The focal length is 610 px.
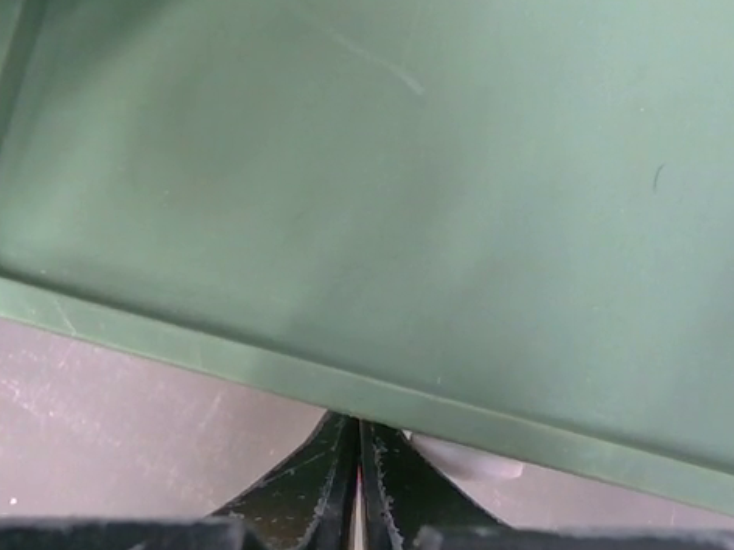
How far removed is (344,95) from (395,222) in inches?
0.79

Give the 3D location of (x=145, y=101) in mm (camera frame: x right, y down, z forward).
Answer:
(-31, -24, 87)

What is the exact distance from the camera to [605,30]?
9.4 cm

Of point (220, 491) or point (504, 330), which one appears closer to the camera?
point (504, 330)

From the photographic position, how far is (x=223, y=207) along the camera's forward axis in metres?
0.088

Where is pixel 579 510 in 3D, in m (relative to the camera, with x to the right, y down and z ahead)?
(0.103, 0.114, 0.286)

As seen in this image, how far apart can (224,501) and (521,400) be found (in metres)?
0.238

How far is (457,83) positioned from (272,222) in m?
0.034

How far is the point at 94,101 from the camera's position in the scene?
0.086m

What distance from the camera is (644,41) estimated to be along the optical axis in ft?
0.308

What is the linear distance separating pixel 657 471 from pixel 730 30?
69 mm

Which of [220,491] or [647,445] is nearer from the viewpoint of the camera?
[647,445]

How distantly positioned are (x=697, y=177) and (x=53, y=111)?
0.310 ft

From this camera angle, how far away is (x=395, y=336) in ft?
0.288

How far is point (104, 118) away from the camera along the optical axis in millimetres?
87

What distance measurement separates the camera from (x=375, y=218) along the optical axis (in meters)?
0.089

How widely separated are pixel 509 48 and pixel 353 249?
0.125 ft

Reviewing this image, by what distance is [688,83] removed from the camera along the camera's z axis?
0.094 m

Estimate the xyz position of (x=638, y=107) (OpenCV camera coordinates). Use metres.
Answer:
(0.041, -0.025, 0.093)

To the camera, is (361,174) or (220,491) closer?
(361,174)

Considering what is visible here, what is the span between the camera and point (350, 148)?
90mm
